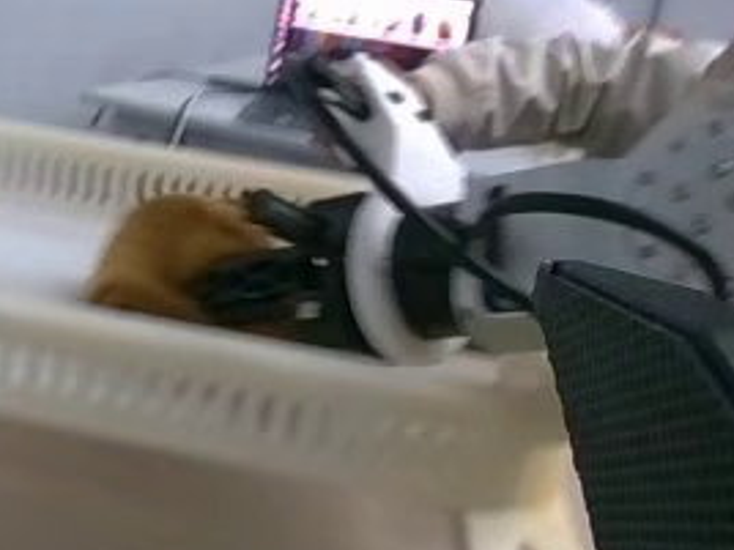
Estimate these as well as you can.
How far into the scene is point (390,400), counting from the camera?
[A] 5 inches
[B] 8 inches
[C] 13 inches
[D] 21 inches
C

How far into the scene is point (584,417), counting from the camera?
[A] 1 inch
[B] 4 inches
[C] 2 inches
B

How far into the scene is point (28,212), counting from the camera?
[A] 22 inches
[B] 33 inches
[C] 14 inches
A

